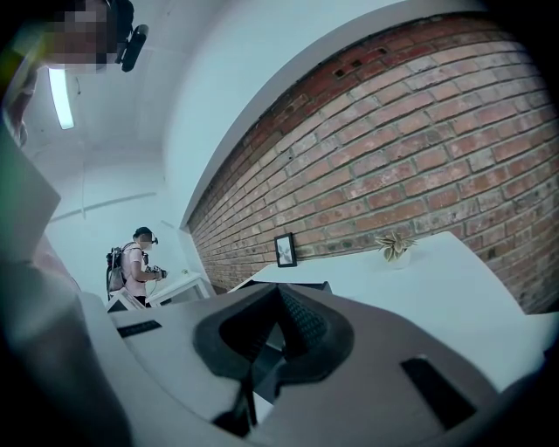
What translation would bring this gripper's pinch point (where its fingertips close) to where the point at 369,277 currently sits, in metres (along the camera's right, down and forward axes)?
(0.229, 0.086, 0.169)

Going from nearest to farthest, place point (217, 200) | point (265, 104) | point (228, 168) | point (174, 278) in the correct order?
point (265, 104), point (228, 168), point (217, 200), point (174, 278)

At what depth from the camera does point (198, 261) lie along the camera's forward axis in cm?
179.2

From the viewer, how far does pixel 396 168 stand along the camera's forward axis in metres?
0.298

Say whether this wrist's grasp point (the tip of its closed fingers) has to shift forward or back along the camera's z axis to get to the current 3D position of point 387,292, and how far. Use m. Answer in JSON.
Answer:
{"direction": "forward", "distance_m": 0.095}

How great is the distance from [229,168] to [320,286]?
2.740ft

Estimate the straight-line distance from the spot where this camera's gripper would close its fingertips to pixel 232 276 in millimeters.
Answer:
1236

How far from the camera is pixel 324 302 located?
0.249ft

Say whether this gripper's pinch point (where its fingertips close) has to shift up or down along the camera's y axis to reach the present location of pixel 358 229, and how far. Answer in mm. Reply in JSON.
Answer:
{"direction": "up", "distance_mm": 25}

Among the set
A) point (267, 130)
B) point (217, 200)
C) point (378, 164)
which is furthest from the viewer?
point (217, 200)

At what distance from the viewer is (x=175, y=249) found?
65.79 inches

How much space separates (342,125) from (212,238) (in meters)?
1.338

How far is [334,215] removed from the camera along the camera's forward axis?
45.8 centimetres

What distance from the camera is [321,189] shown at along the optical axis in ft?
1.526

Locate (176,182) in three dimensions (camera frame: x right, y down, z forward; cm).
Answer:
(-118.1, -43.8, 125.3)

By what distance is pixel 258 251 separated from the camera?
0.796 m

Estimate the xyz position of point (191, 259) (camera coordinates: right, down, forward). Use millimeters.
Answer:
(-1345, 587, 1747)

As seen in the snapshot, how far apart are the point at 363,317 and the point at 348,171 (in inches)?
17.27

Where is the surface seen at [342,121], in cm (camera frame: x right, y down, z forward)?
(20.8, -33.1, 35.4)

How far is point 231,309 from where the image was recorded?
2.55 inches

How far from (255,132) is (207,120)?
12.95 inches

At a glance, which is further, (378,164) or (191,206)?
(191,206)

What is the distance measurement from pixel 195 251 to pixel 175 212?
651 millimetres

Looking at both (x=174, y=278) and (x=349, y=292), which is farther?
(x=174, y=278)

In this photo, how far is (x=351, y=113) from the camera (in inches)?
12.90

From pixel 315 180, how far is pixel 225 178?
638 millimetres

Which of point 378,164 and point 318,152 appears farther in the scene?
point 318,152
